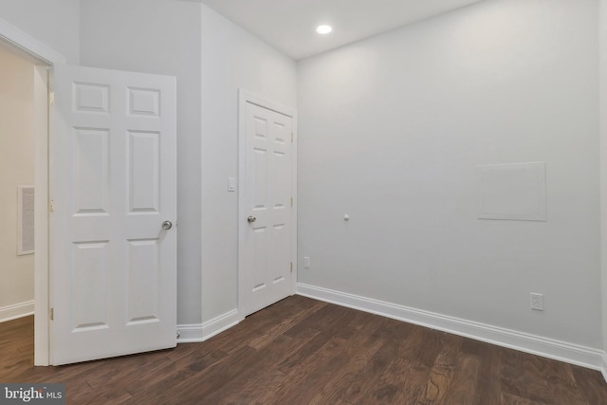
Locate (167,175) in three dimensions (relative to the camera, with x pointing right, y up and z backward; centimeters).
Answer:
(-101, 20, -211)

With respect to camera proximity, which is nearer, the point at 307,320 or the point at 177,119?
the point at 177,119

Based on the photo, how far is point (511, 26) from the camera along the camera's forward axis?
2.16 m

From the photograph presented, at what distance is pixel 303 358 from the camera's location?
204 centimetres

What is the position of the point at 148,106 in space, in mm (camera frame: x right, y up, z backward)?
(-1127, 696, -2061)

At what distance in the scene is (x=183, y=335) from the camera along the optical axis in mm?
2258

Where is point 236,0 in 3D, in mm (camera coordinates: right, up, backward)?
(-535, 1616, -2268)

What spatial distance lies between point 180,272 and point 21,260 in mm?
1860

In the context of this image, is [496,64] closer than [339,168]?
Yes

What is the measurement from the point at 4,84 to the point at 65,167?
5.52ft

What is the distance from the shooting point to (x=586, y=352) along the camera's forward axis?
1.94m

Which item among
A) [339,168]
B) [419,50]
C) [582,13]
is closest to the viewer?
[582,13]

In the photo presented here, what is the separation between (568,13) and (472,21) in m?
0.60

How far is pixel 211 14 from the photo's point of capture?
235cm

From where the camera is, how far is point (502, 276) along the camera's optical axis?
7.31ft

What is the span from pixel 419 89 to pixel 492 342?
2.20 m

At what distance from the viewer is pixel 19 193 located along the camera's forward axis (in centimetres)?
275

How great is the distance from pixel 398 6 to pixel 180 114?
1994 mm

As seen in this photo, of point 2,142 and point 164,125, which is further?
point 2,142

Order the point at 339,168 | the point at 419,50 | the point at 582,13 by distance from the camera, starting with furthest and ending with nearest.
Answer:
the point at 339,168, the point at 419,50, the point at 582,13

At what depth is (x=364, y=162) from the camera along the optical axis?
9.45 feet

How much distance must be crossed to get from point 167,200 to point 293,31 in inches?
77.3

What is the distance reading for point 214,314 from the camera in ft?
7.91
